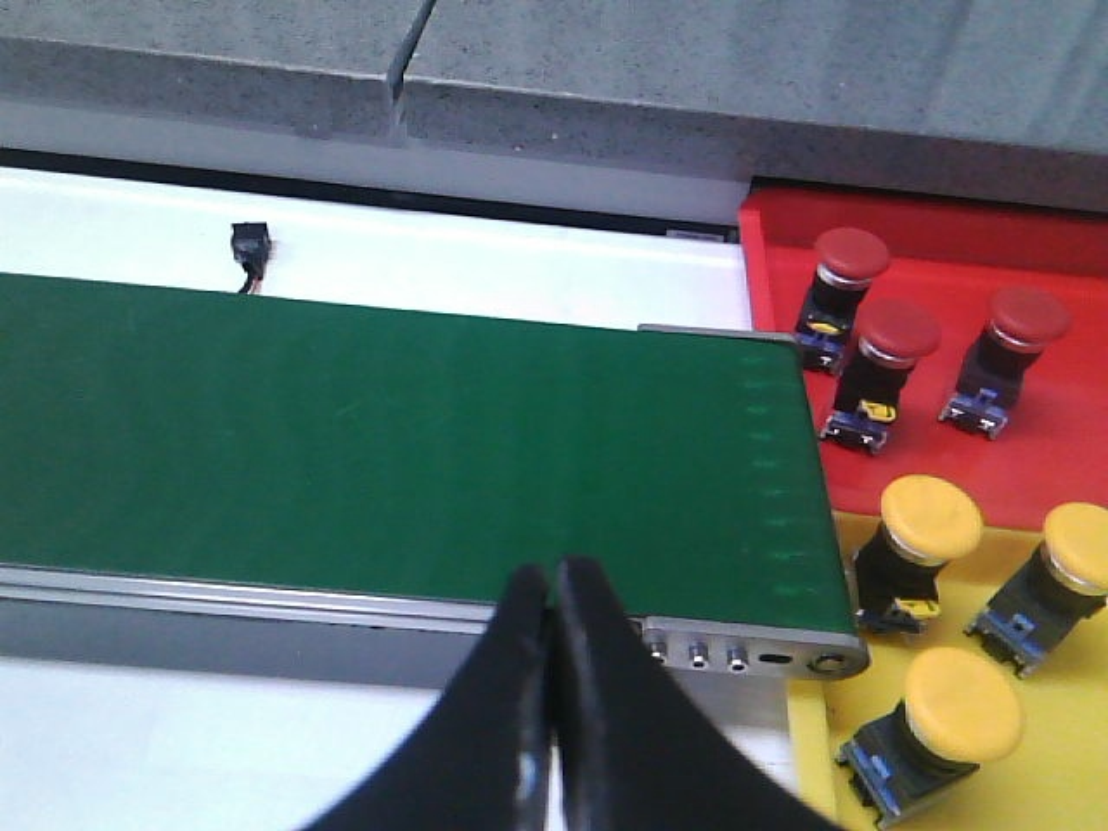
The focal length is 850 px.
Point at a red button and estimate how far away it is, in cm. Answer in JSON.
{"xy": [852, 251], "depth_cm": 43.6}
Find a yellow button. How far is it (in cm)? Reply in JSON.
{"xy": [963, 708], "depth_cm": 27.4}
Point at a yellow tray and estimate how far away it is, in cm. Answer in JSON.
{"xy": [1051, 783], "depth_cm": 33.5}
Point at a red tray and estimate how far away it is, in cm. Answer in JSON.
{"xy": [956, 250], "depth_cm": 55.1}
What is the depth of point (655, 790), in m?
0.064
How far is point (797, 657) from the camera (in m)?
0.301
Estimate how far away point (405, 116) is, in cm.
50.8
